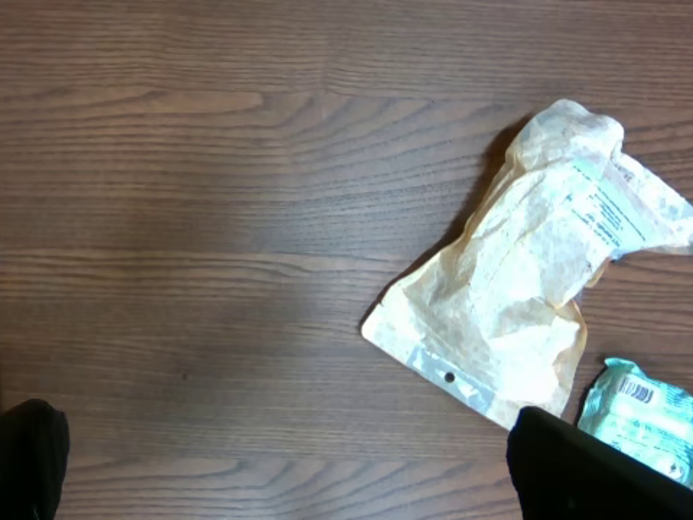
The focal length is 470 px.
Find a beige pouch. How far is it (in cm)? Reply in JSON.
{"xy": [475, 319], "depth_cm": 33.1}
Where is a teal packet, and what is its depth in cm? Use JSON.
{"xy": [646, 418], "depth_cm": 34.8}
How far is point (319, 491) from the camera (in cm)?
36.9
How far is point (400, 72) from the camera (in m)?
0.362
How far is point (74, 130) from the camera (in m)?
0.359
